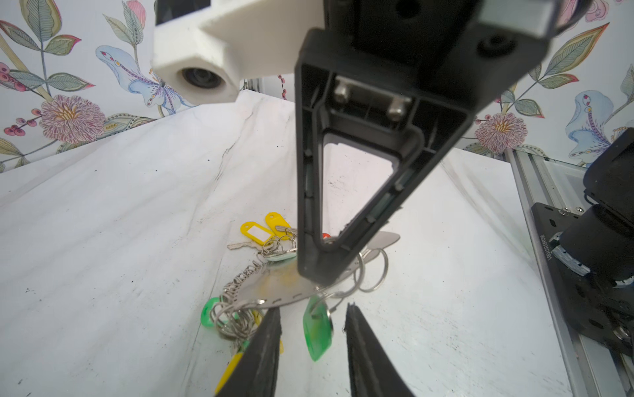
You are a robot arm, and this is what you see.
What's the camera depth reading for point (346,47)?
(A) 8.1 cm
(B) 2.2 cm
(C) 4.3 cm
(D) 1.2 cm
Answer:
A
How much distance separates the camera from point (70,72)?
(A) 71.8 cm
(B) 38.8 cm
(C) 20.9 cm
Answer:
B
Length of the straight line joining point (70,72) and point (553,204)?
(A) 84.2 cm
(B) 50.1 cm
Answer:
A
